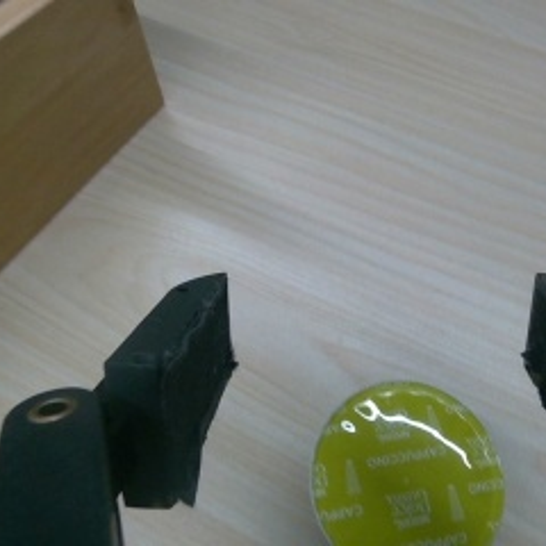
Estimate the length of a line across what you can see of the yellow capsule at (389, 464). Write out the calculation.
True span ~ 5.2 cm
Opposite edges: (312, 464), (499, 464)
Span in pixels = 499 - 312 = 187 px
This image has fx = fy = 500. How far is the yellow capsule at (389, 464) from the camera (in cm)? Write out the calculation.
Depth = focal length * true span / span in pixels = 500 * 5.2 / 187 = 13.9 cm
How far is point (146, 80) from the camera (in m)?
0.231
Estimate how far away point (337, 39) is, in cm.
28.4
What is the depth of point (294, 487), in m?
0.164
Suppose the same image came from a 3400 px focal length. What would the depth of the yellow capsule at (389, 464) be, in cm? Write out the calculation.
Depth = focal length * true span / span in pixels = 3400 * 5.2 / 187 = 94.5 cm
